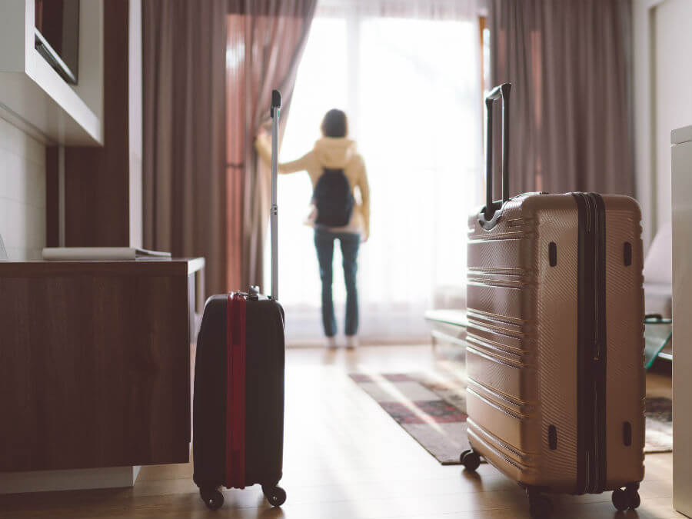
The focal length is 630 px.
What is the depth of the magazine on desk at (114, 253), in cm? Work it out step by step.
Endpoints: (41, 253), (170, 254)
Real span ≈ 34.4 cm
Span in pixels = sqrt((170 - 41)^2 + (254 - 253)^2) = 129 px
Depth = focal length * real span / span in pixels = 630 * 34.4 / 129 = 168.0 cm
